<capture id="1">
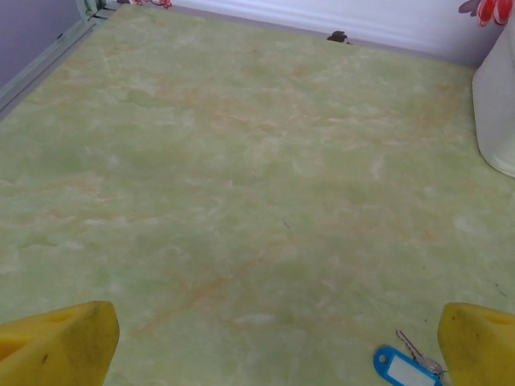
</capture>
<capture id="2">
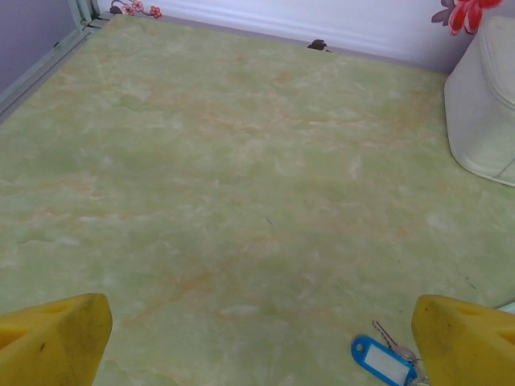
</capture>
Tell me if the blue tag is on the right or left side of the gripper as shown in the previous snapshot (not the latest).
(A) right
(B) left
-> (A) right
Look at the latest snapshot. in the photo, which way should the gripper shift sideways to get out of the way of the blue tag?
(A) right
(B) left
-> (B) left
